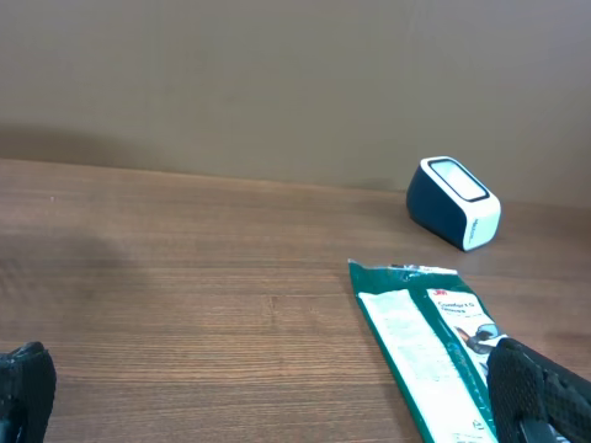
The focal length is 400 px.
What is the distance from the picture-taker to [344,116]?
606 millimetres

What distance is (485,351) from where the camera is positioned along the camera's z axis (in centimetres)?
35.6

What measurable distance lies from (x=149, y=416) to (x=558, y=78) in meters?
0.719

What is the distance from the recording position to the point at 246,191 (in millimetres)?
588

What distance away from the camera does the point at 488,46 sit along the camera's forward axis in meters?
0.587

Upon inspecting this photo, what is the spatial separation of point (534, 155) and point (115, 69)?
68.0 cm

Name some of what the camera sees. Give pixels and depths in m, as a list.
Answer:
- scanner (452, 204): 0.532 m
- green packet (426, 339): 0.356 m

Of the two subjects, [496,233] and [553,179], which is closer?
[496,233]

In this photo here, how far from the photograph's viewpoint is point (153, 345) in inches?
12.25

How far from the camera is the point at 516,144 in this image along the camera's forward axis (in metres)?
0.680

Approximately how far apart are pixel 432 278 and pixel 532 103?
39.2 centimetres

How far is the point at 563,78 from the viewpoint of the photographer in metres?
0.632

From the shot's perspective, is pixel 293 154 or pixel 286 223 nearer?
pixel 286 223

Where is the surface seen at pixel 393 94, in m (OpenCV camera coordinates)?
(0.145, -0.190, 0.601)

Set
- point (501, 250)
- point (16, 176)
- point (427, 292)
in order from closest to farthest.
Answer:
point (427, 292)
point (16, 176)
point (501, 250)

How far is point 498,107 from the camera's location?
2.099ft

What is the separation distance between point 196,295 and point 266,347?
0.283 ft

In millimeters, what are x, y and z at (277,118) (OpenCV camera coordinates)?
(-27, -152, 591)
